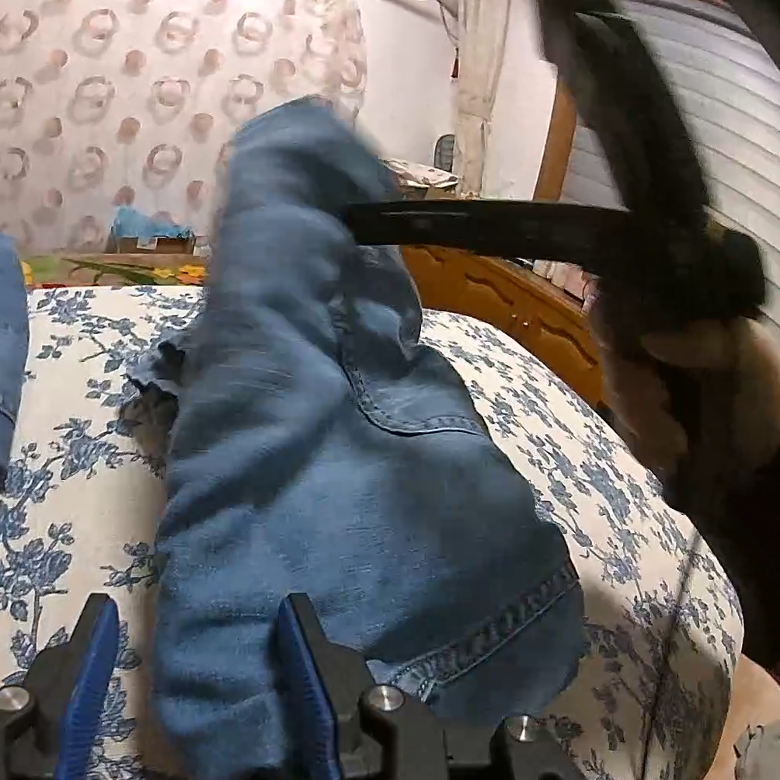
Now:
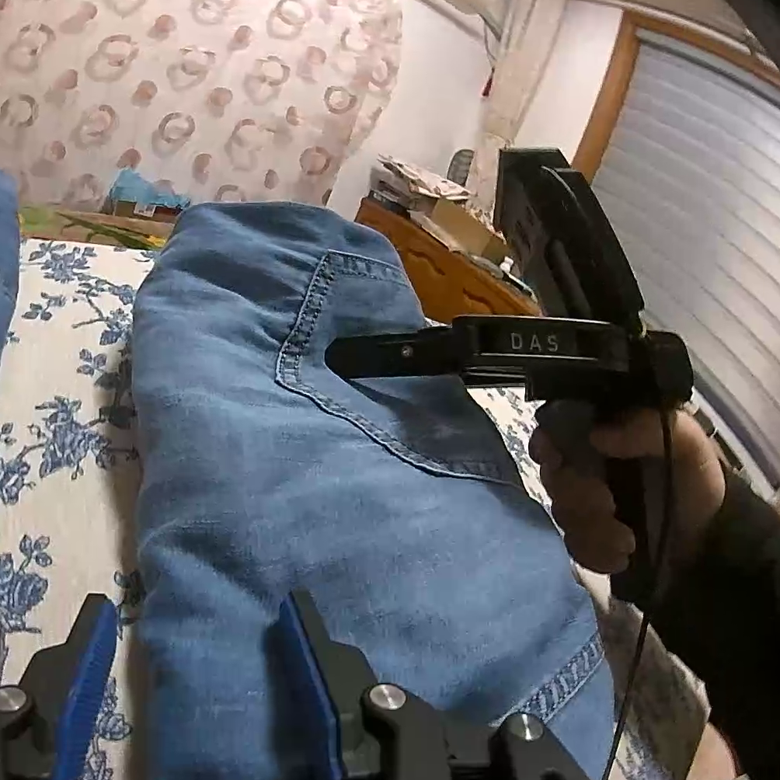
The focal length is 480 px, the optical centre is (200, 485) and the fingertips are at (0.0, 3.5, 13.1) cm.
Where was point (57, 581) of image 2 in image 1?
[79, 554]
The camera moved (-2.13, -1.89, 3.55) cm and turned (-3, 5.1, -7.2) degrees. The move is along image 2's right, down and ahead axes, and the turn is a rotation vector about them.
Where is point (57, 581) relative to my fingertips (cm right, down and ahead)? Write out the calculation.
Match in image 1: (79, 554)
Lens distortion: small
Without the rotation = (79, 554) rotated by (3, -5.1, 7.2) degrees = (27, 511)
Disparity in y = 511 - 581 = -70 px
Pixels from centre = 511 - 485 = 26 px
Depth = (focal length · move down - pixels from centre · move ahead) / disparity = (480 · (-1.89) - 26 · 3.55) / (-70) = (-907.2 - 92.3) / (-70) = -999.5 / (-70) = 14.3 cm
Right of the camera ≈ -4.5 cm
Down from the camera ≈ 3.0 cm
From the fingertips = (right, down, depth) - fingertips = (-4.5, 3.0, 14.3) - (0.0, 3.5, 13.1) = (-4.5, -0.5, 1.2) cm
If I closed now, would that point be between the fingertips? maybe
